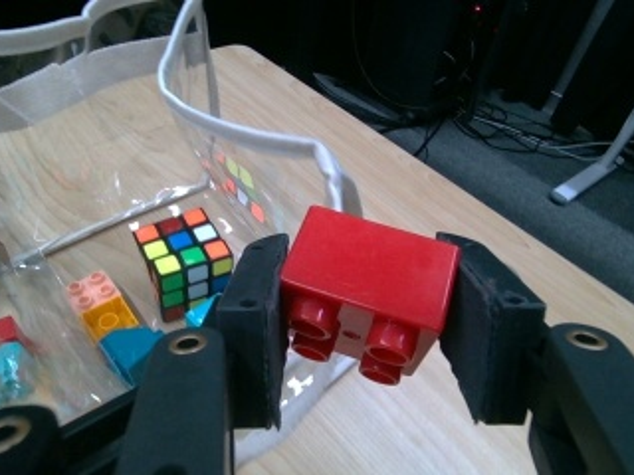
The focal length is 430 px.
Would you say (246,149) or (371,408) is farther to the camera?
(371,408)

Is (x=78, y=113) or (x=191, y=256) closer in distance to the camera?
(x=191, y=256)

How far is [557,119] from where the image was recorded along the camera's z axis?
1.886 m

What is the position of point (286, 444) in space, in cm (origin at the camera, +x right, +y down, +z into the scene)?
(-2.0, 13.7, 28.5)

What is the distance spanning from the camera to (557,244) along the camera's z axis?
4.596ft

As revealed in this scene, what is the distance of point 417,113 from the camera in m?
1.748

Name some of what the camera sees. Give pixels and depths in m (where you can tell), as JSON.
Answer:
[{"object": "orange brick", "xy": [96, 299], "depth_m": 0.320}, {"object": "red brick", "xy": [367, 287]}]

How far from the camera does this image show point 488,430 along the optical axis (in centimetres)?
30.6

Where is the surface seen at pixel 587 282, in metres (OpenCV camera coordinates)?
(0.268, 0.044, 0.418)

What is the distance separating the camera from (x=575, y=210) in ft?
5.013

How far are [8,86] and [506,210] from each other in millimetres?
1504

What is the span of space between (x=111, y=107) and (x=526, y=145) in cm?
171.9

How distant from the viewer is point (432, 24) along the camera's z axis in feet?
4.949

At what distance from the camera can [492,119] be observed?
1.887m

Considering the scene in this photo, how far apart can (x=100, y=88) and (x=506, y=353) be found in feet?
1.066

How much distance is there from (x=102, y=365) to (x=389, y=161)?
0.368 meters

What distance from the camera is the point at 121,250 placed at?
14.99 inches

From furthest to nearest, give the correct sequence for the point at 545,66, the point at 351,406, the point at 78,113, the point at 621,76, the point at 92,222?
the point at 545,66
the point at 621,76
the point at 78,113
the point at 92,222
the point at 351,406
